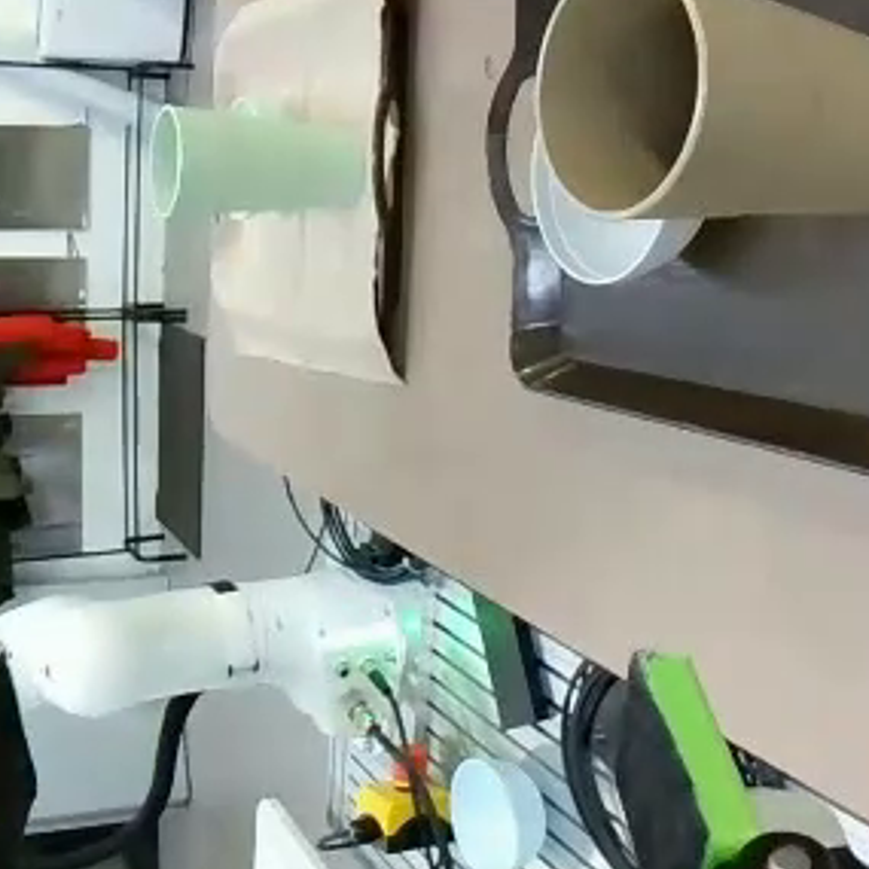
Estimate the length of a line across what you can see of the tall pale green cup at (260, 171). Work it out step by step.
Actual size: about 8.0 cm
Endpoints: (257, 107), (262, 210)
Size in pixels = sqrt((262 - 257)^2 + (210 - 107)^2) = 103 px
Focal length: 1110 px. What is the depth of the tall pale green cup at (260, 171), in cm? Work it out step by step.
Depth = focal length * actual size / size in pixels = 1110 * 8.0 / 103 = 86.2 cm
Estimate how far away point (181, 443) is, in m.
4.40
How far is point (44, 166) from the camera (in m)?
4.29
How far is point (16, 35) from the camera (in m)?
4.17
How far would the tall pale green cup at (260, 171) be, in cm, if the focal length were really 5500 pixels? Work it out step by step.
Depth = focal length * actual size / size in pixels = 5500 * 8.0 / 103 = 427.2 cm
